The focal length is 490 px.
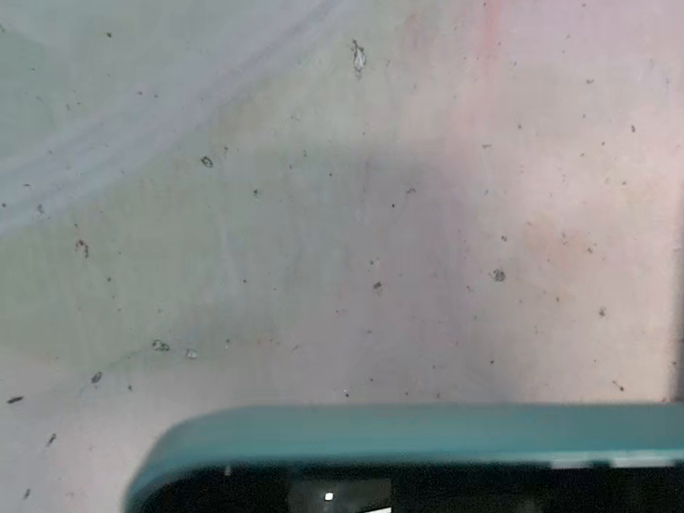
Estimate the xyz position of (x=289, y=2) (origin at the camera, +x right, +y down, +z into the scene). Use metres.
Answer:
(-0.011, -0.060, 0.143)

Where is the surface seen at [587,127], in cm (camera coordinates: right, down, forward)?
(6.0, -2.9, 11.5)

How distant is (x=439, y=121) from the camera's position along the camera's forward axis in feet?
0.417

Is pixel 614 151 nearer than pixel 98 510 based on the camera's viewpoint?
Yes

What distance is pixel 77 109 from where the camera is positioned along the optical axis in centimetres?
16.1

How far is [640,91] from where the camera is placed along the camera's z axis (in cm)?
11.1

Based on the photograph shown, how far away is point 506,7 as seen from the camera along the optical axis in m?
0.124

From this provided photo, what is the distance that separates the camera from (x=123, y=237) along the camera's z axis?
0.154 meters

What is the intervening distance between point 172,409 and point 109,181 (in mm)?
61

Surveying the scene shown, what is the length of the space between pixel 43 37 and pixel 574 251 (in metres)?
0.155

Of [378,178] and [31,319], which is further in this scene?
[31,319]

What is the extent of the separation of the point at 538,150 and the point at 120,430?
13.3cm

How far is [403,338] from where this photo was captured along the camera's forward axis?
125 millimetres

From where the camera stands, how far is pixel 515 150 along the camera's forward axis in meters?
0.120

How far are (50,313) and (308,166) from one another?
84 millimetres

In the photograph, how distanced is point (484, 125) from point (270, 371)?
82 mm

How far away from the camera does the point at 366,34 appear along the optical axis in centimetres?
13.5

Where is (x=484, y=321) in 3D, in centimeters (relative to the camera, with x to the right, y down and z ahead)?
(3.6, 1.6, 11.9)

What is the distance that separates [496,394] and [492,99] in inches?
2.71

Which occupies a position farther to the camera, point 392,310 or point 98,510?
point 98,510

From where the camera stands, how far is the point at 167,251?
14.9 cm
